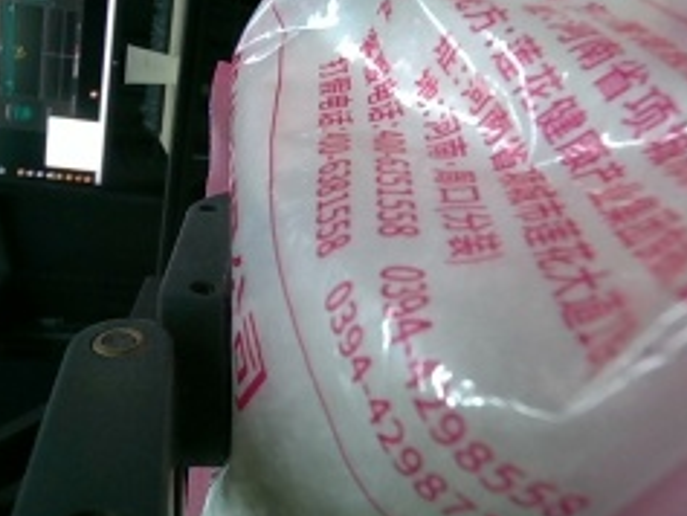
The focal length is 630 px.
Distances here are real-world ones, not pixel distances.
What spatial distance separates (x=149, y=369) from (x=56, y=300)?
2.058 meters

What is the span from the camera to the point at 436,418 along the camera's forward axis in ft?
0.207

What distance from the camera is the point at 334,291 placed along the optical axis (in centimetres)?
7.3

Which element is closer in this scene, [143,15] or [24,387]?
[24,387]

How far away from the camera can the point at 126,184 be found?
70.55 inches

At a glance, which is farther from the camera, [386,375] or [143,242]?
[143,242]

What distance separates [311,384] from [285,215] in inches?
0.91

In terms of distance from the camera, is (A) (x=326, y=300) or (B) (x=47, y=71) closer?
(A) (x=326, y=300)

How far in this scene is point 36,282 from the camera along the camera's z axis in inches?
74.77

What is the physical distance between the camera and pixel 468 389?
0.205 ft

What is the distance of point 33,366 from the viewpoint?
157.5 cm

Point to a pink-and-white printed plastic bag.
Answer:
[575, 233]

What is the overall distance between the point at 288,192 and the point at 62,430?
4.1 cm

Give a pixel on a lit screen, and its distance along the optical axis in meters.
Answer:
[39, 59], 1.666 meters

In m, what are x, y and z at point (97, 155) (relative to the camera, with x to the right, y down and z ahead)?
(-0.708, -0.296, 1.747)

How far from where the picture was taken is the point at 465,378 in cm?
6.3

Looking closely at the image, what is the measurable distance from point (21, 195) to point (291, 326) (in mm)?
2003

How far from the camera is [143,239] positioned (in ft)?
6.289

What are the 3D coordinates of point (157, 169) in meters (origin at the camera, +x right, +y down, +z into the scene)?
(-0.544, -0.259, 1.799)
